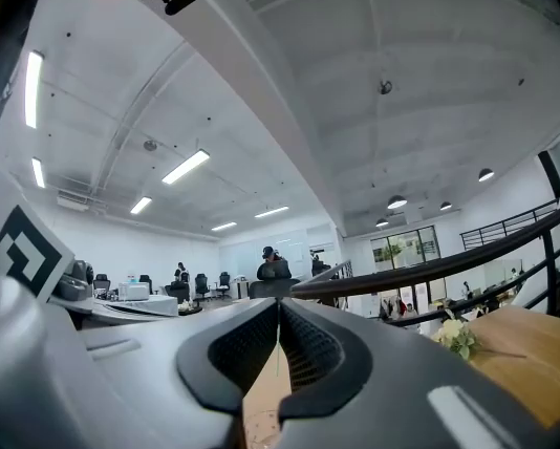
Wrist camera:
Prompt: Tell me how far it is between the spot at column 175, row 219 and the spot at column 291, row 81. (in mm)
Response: About 6021 mm.

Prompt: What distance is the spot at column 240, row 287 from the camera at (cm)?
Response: About 575.7 cm.

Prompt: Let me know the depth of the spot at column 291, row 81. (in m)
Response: About 1.950 m.

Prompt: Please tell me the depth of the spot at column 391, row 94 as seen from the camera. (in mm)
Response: About 2073 mm.

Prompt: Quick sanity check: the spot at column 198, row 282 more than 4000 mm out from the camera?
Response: Yes.

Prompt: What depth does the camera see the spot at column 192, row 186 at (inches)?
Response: About 174.7 in.

